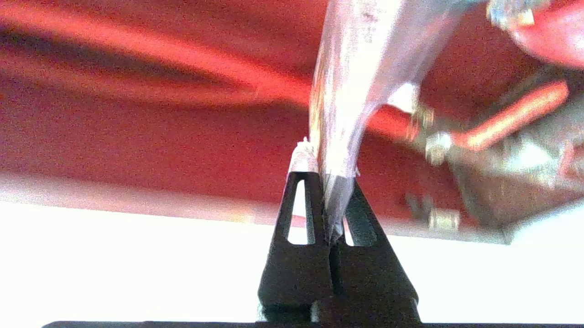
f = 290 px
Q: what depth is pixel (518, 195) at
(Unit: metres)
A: 0.331 metres
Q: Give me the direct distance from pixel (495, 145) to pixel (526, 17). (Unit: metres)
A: 0.187 metres
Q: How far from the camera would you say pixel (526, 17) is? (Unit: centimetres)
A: 15.2 centimetres
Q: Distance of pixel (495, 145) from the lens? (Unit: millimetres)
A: 306 millimetres
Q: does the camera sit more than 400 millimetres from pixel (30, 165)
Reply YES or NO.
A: NO
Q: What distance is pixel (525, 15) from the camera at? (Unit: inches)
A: 6.0 inches
